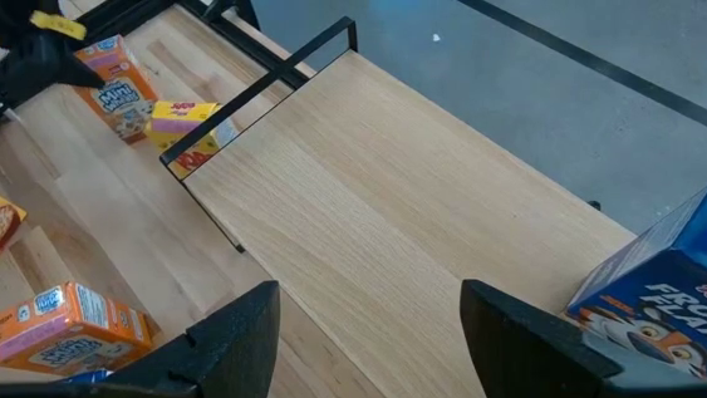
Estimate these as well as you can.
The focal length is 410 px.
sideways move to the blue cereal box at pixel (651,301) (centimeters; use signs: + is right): 12.9
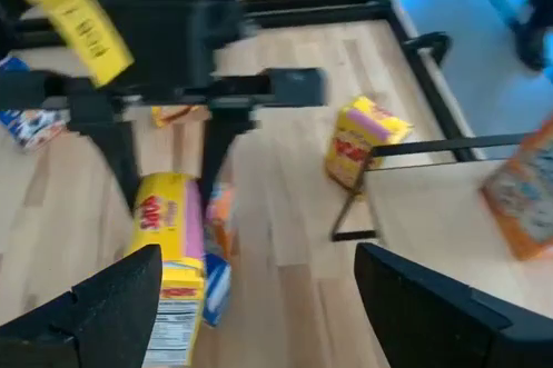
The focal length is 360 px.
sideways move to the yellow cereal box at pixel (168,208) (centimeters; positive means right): -4.3
